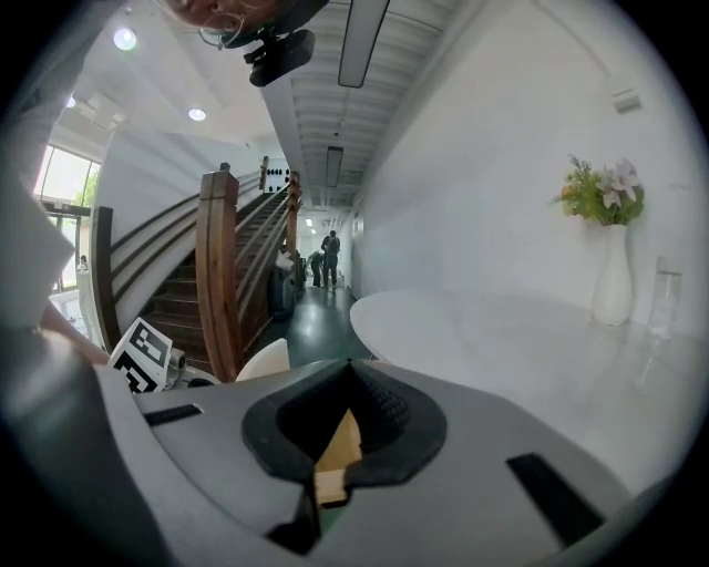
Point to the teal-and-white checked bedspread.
The camera can't see the teal-and-white checked bedspread from here.
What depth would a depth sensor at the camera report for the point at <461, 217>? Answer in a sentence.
In camera coordinates, the point at <461, 217> has a depth of 0.76 m.
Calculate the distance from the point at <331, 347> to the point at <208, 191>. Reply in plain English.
Straight-line distance, the point at <331, 347> to the point at <208, 191>: 1.65 m.
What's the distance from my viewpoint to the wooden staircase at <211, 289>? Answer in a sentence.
The distance from the camera to the wooden staircase at <211, 289> is 0.75 m.
